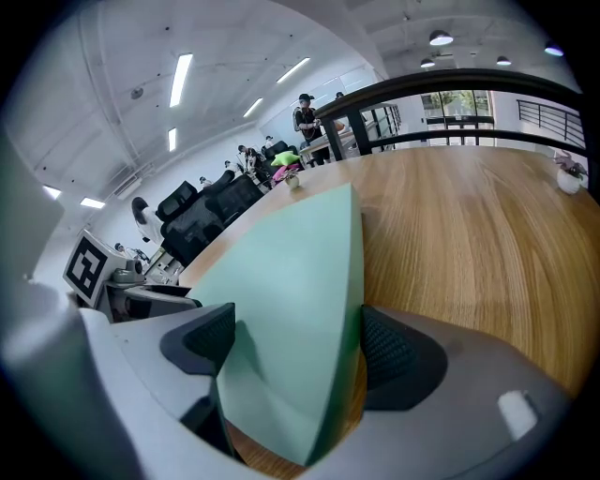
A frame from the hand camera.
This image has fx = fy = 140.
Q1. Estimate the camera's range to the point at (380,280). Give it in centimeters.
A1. 14.3 cm.

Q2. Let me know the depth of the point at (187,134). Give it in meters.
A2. 3.485 m.

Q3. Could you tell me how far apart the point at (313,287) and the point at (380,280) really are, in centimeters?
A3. 9.9 cm.

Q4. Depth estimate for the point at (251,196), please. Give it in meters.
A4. 1.307 m.

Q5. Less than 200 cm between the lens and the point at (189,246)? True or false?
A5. True.

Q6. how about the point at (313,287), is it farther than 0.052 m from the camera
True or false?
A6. True.

